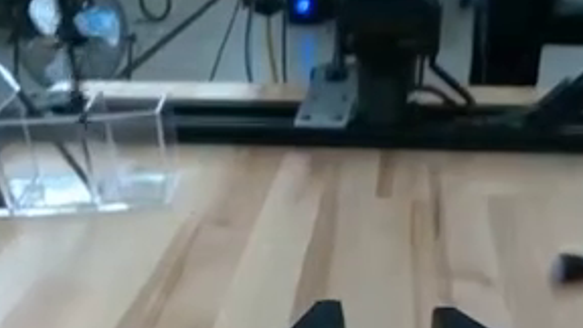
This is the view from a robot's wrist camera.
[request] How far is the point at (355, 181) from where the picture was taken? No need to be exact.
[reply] Estimated at 0.54 metres.
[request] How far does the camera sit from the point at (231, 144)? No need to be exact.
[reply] It's roughly 0.62 metres from the lens.
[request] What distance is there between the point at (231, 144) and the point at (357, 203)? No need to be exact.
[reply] Approximately 0.16 metres.
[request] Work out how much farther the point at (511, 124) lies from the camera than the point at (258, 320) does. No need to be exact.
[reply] 0.19 metres behind.
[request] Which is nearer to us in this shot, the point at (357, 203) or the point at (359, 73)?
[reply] It's the point at (357, 203).
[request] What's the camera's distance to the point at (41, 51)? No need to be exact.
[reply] Depth: 3.11 metres.
